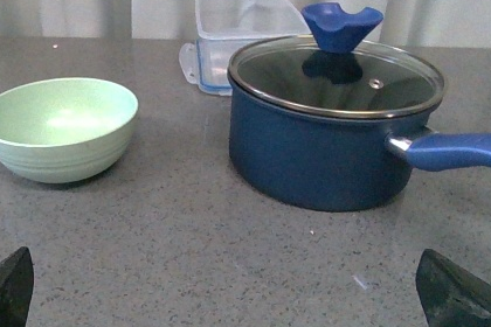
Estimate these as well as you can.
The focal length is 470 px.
[request] Straight-line distance, gripper fingertips to the blue knob located at <341, 25>? Answer in a sentence.
[reply] Distance is 11.3 inches.
